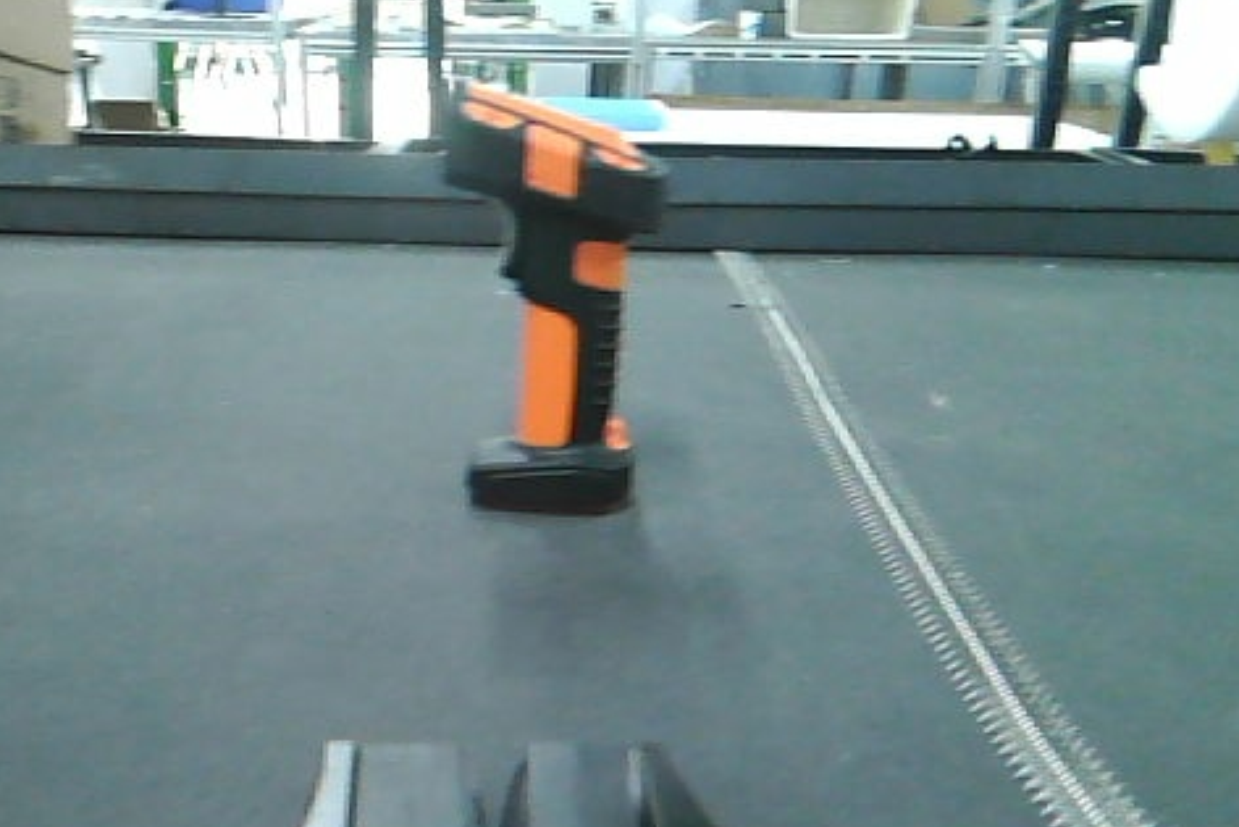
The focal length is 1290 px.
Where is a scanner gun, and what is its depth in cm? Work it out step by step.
Position in the image: (560, 300)
Endpoints: (516, 514), (561, 112)
Size in pixels = sqrt((561 - 516)**2 + (514 - 112)**2) = 405 px
True size ~ 17.0 cm
Distance = focal length * true size / size in pixels = 1290 * 17.0 / 405 = 54.1 cm
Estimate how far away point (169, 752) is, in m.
0.39
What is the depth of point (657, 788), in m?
0.11
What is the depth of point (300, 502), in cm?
58.4
